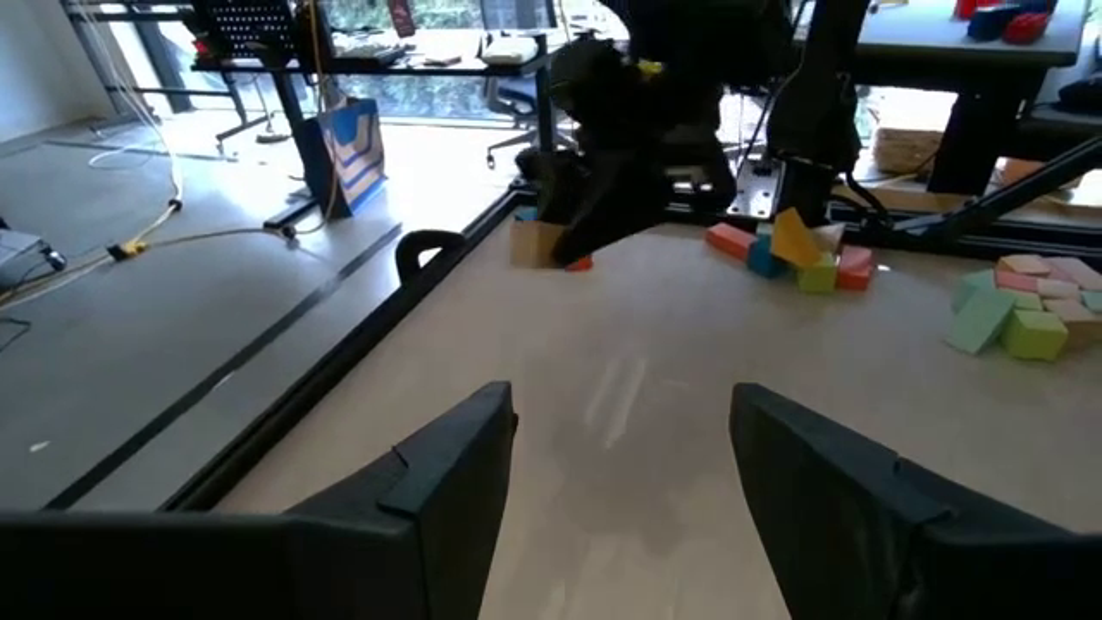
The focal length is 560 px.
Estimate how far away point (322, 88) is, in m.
2.672
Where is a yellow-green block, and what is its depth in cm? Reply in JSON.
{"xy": [817, 281], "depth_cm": 55.4}
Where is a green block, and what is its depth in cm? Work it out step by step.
Pixel: (1035, 334)
Edge pixels: (1034, 358), (1037, 311)
Size in the image = sqrt((1037 - 1034)^2 + (358 - 311)^2) = 47 px
Physical size: about 3.8 cm
Depth = focal length * physical size / size in the image = 560 * 3.8 / 47 = 45.3 cm
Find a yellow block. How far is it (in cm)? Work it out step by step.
Pixel: (794, 248)
Edge pixels: (775, 220), (810, 266)
Size in the image = sqrt((810 - 775)^2 + (266 - 220)^2) = 58 px
Physical size: about 5.9 cm
Depth = focal length * physical size / size in the image = 560 * 5.9 / 58 = 57.0 cm
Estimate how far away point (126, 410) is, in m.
1.816
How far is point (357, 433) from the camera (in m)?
0.440
